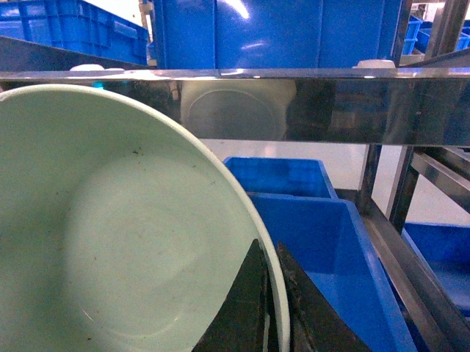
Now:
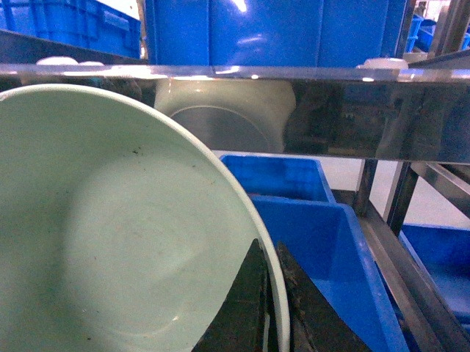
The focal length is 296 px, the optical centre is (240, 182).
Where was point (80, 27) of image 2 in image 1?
[92, 37]
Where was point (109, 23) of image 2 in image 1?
[119, 32]
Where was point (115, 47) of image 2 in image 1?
[125, 55]
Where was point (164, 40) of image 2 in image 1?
[172, 47]
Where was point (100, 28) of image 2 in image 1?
[110, 37]
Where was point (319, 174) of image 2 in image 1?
[321, 174]
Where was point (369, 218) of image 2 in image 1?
[371, 216]
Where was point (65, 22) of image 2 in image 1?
[79, 32]
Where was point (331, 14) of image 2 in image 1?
[330, 20]
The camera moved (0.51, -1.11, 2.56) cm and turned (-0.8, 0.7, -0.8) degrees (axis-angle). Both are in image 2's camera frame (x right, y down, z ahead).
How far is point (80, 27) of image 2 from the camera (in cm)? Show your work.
Same point in image 1: (92, 37)
Lens distortion: small
With the camera's turn undone = (92, 37) rotated by (0.8, -0.7, 0.8) degrees = (88, 29)
Parallax in x = 88 − 80 = 8 px, too small to triangulate
Estimated depth ≈ 59.9 cm
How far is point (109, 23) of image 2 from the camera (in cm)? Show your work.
Same point in image 1: (119, 32)
Lens distortion: small
With the camera's turn undone = (119, 32) rotated by (0.8, -0.7, 0.8) degrees = (116, 24)
Parallax in x = 116 − 109 = 7 px, too small to triangulate
Estimated depth ≈ 67.5 cm
